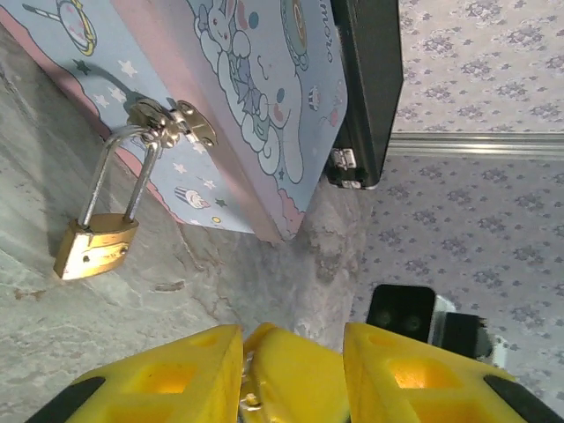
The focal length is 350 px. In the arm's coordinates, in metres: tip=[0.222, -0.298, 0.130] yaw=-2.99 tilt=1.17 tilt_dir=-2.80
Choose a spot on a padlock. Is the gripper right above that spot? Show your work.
Padlock: pixel (97, 241)
Spot straight below the gripper: (29, 269)
Gap right in the image: about 0.016 m
Gap up in the image: about 0.009 m
Image right, in the arm's axes = (cos(yaw), sin(yaw)) = (cos(-2.99), sin(-2.99)) = (-0.989, -0.151)
Image up, in the arm's axes = (-sin(yaw), cos(yaw)) = (0.151, -0.989)
Move = gap right * image right + gap up * image up = 0.016 * (-0.989, -0.151) + 0.009 * (0.151, -0.989) = (-0.014, -0.011) m
New position = tip + move = (0.222, -0.298) + (-0.014, -0.011) = (0.208, -0.309) m
Distance to move = sqrt((-0.014)^2 + (-0.011)^2) = 0.018 m
Lined up (within 0.02 m)? 0.018 < 0.02, so yes
